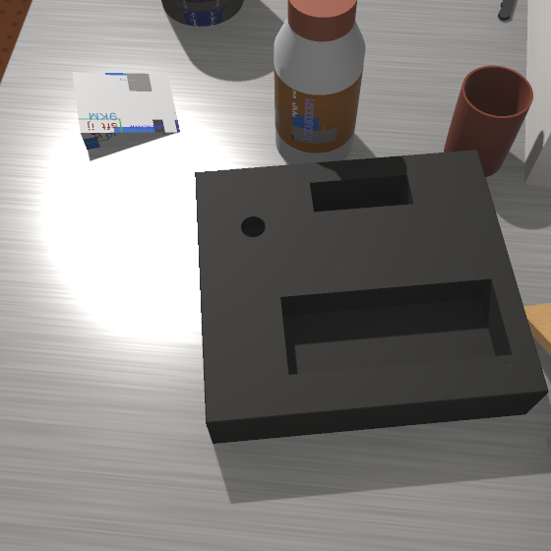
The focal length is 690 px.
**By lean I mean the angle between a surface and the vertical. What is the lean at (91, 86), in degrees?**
About 75 degrees

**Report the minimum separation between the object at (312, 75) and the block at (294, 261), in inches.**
About 0.7 in

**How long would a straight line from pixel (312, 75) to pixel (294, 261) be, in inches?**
About 3.3 in

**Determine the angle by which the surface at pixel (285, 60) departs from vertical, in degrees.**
About 22 degrees

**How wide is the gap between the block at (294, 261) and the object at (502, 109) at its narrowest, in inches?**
About 0.2 in

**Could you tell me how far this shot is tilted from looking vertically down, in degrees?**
About 29 degrees

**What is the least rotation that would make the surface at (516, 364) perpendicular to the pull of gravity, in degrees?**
About 0 degrees

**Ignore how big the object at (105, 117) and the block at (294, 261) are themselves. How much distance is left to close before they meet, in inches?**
About 2.1 in

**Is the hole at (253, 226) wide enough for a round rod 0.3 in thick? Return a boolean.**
True

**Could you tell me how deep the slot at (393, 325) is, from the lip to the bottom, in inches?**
About 0.7 in

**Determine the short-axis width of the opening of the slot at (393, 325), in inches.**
About 1.4 in

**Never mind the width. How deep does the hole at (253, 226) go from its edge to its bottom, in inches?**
About 0.3 in

